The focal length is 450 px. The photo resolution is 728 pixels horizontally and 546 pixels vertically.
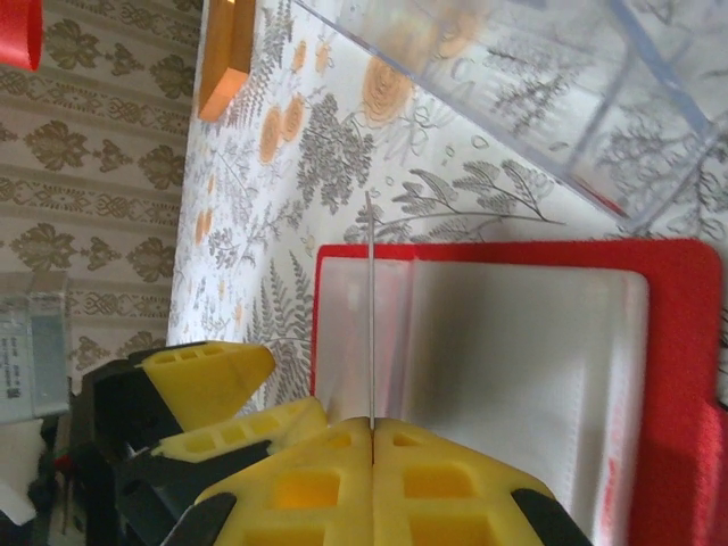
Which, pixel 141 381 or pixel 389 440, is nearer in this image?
pixel 389 440

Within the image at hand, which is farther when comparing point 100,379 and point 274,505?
point 100,379

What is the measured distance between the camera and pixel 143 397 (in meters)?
0.208

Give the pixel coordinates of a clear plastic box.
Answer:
(546, 80)

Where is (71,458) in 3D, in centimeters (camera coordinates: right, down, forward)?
(-10.3, 6.5, 15.3)

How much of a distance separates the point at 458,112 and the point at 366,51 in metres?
0.081

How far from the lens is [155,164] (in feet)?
2.177

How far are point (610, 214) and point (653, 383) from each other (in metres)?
0.037

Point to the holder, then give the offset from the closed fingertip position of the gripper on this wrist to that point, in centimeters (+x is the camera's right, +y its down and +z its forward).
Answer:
(671, 377), offset (5.7, -1.6, -1.0)

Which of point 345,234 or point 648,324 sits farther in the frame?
point 345,234

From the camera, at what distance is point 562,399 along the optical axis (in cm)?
9.8

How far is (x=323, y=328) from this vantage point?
0.199 metres

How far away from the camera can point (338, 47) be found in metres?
0.227

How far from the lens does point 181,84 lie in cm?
68.3

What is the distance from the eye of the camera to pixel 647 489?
3.34 inches

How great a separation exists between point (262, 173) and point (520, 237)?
0.236 meters

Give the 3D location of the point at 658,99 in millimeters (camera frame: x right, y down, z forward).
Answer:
(61, -36, 92)

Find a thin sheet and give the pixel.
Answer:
(372, 308)

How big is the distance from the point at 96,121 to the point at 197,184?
0.785ft

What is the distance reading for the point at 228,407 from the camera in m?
0.232
